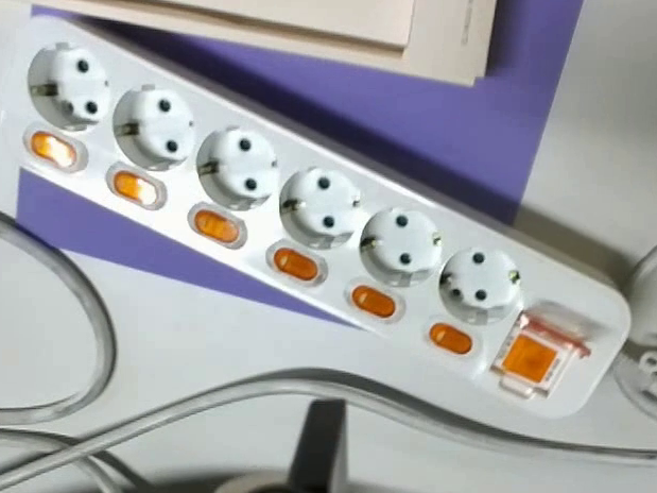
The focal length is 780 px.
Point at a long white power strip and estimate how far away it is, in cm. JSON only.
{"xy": [124, 129], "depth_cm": 37.6}
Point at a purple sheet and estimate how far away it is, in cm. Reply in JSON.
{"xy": [454, 134], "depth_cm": 38.8}
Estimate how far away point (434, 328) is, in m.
0.38
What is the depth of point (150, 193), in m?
0.37
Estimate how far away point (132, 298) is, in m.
0.43
